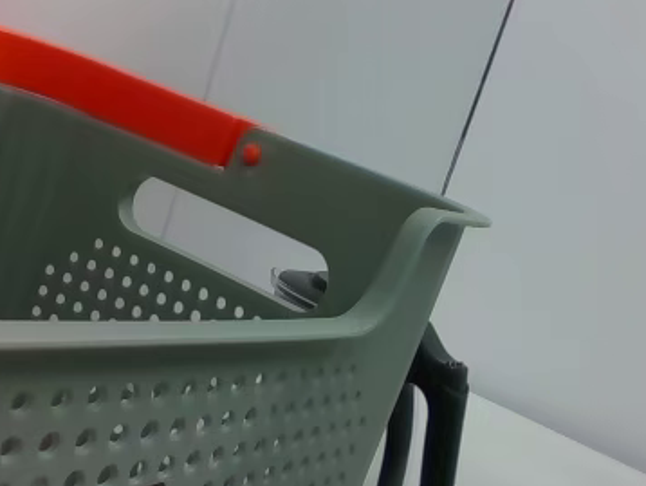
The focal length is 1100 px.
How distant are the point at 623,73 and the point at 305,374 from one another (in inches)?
27.37

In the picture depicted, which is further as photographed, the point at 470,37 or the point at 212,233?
the point at 470,37

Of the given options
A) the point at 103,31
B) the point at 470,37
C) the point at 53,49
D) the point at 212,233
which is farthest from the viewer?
the point at 470,37

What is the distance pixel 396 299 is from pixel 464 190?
2.243ft

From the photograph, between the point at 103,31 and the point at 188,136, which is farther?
the point at 103,31

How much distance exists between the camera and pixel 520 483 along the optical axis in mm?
755

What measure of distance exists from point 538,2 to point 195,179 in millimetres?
582

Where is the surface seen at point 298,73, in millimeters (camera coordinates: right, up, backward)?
(-16, 110, -721)

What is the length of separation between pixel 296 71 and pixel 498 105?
0.314 m

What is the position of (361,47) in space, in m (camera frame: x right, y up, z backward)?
(0.027, 0.137, -0.778)

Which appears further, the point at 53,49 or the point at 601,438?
the point at 601,438

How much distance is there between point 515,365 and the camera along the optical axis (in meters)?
0.970

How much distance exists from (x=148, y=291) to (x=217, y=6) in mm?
221

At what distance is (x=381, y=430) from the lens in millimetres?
377

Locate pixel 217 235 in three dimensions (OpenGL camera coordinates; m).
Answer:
(-0.068, 0.005, -0.708)

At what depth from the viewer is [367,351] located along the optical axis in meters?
0.338

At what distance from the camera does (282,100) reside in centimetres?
71.5

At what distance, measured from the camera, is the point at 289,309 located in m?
0.441

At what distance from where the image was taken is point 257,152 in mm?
453

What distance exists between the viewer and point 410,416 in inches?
21.83

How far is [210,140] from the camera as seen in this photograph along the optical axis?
465 millimetres

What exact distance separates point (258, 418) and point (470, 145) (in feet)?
2.376

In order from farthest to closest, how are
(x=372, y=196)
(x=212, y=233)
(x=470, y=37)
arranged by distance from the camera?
(x=470, y=37), (x=212, y=233), (x=372, y=196)
